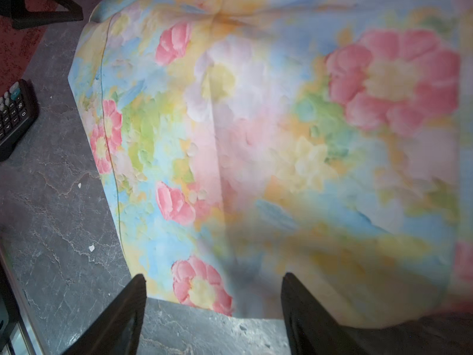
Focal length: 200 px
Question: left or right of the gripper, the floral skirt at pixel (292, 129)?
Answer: right

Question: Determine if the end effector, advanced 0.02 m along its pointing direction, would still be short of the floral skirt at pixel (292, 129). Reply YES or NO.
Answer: YES.

